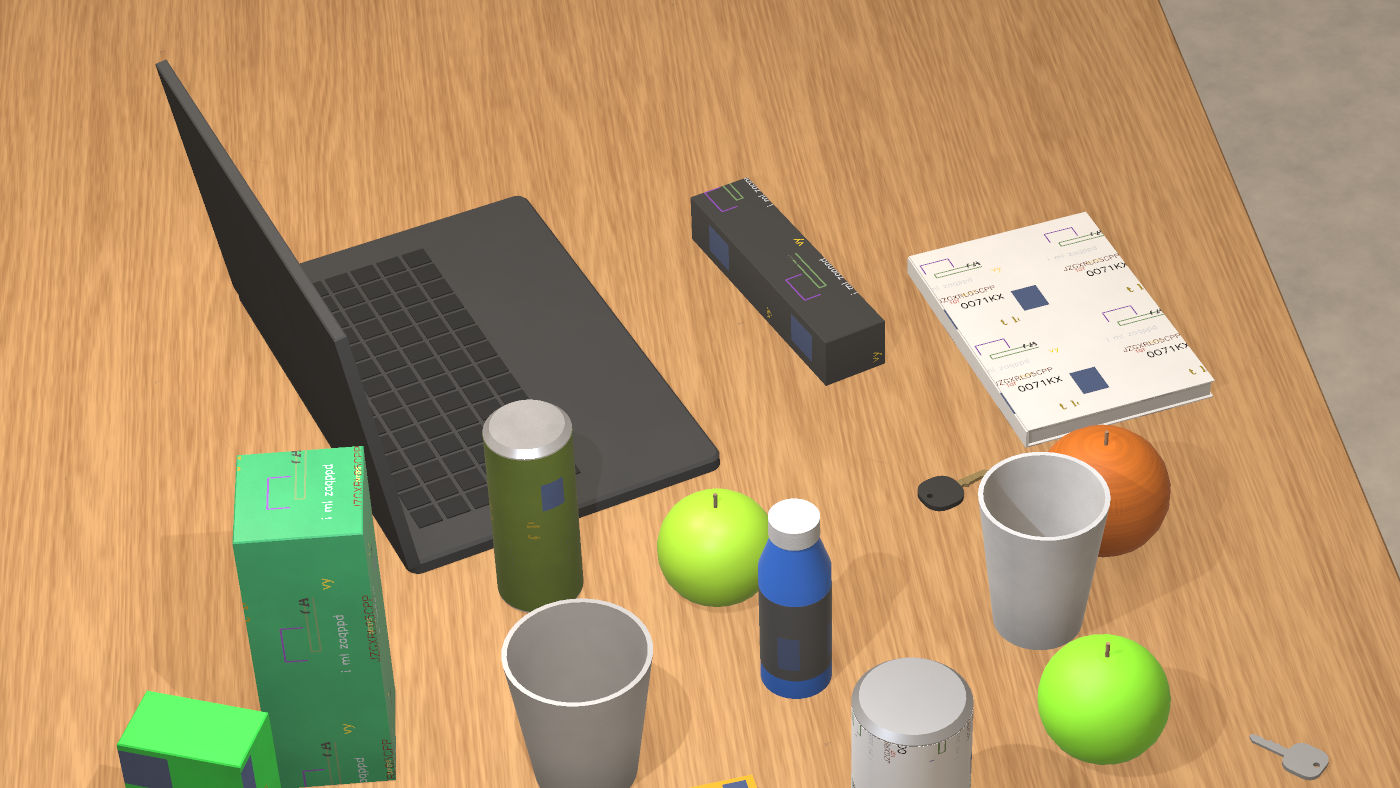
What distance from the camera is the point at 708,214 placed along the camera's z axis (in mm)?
2201

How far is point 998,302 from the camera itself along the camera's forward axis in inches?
84.88

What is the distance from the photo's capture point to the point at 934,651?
6.324 ft

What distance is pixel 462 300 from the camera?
2.179 metres

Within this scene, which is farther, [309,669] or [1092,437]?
[1092,437]

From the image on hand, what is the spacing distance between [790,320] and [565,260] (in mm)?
176

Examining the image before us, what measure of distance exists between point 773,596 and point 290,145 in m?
0.668

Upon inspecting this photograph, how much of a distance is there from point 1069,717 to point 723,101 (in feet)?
2.322

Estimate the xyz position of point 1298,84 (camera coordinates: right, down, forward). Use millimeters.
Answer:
(728, -376, 3897)

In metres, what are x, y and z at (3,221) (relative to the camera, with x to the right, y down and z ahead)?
(-0.496, -0.123, 2.282)

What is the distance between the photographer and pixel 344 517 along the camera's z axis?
1.743m

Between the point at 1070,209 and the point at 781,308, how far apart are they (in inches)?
9.75

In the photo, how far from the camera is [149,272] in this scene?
2232 mm

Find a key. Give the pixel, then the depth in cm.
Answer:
(1297,757), 184.9 cm

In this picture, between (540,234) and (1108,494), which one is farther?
(540,234)

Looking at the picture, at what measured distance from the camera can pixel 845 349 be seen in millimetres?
2105

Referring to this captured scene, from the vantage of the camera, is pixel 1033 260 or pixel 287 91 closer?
pixel 1033 260

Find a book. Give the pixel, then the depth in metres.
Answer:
(1058, 328), 2.133 metres

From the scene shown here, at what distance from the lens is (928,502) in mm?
2023
